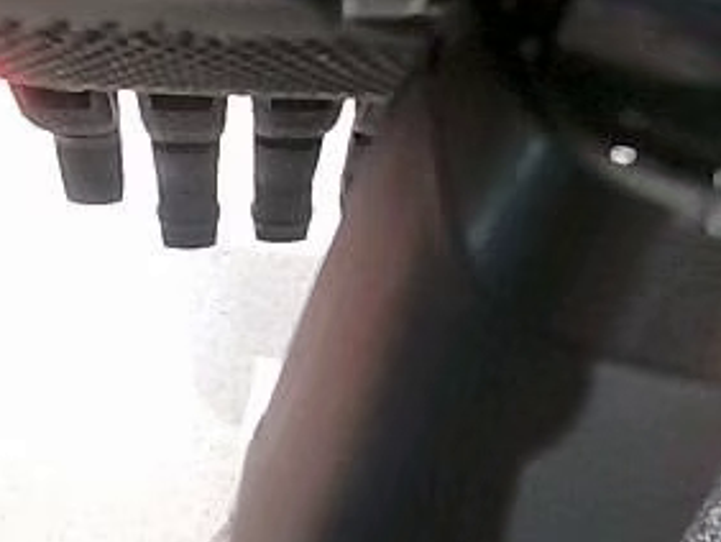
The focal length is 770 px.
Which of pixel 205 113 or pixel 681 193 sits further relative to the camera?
pixel 205 113

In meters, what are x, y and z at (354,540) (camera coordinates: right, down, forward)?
(-0.001, 0.024, 0.070)

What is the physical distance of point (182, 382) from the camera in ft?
1.614

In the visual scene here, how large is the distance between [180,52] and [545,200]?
0.043m

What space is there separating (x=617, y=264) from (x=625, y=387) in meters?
0.010

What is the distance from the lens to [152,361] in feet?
1.618

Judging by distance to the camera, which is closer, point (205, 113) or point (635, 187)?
point (635, 187)

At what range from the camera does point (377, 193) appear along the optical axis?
0.068 m

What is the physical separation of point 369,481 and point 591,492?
0.059 ft

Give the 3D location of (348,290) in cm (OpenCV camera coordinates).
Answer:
(-0.1, 0.2, 6.9)

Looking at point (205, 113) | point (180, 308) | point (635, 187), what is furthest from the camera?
point (180, 308)

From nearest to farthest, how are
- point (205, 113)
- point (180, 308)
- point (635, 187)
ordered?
point (635, 187)
point (205, 113)
point (180, 308)

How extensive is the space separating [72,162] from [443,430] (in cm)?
13.3

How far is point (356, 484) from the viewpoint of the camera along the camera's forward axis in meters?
0.069

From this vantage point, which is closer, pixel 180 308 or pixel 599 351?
pixel 599 351

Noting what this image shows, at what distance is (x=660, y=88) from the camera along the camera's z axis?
62 millimetres

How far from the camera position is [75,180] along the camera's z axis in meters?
0.179

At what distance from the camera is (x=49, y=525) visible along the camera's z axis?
1.472ft

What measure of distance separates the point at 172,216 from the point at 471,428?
146mm

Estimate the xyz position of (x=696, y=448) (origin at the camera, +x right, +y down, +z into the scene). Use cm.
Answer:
(2.6, 1.4, 6.8)

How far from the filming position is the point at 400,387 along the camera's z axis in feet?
0.214

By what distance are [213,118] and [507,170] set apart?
11.0 centimetres

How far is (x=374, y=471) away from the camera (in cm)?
6.8
